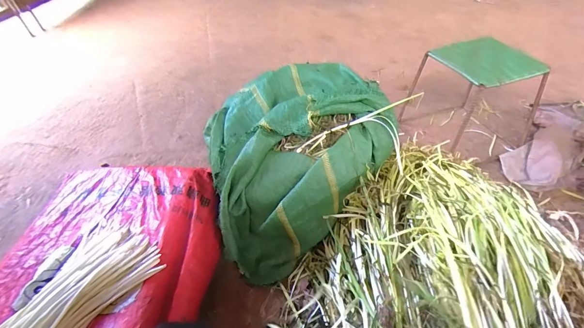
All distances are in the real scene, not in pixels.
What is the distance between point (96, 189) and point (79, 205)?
0.183ft

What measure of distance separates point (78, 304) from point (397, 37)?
1930mm

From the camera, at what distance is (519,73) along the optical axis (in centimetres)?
80.7

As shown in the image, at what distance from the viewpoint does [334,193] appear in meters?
0.672

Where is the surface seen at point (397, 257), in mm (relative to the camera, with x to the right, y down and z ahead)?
(191, 169, 536)

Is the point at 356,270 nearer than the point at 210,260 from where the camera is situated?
Yes

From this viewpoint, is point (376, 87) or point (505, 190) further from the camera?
point (376, 87)

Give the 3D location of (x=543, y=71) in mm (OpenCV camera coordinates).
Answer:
(689, -253, 813)

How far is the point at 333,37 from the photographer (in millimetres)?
1936

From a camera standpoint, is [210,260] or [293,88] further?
[293,88]

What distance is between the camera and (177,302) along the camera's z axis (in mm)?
567

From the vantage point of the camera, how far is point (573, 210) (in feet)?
2.753

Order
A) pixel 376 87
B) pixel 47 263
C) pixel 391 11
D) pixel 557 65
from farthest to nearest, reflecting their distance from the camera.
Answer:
pixel 391 11 → pixel 557 65 → pixel 376 87 → pixel 47 263

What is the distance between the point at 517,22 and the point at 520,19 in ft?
0.258

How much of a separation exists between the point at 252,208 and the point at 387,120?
38.4cm

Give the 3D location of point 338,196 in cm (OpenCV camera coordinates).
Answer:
(10.8, 7.6, 68.5)

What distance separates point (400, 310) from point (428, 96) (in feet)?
3.464

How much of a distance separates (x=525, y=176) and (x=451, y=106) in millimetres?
414

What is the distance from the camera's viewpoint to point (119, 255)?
1.781ft

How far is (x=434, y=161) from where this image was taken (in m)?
0.704

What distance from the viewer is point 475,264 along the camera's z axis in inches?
17.56

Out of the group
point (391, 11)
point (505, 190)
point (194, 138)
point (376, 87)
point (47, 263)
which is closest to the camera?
point (47, 263)

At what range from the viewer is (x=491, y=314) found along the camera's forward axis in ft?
1.333
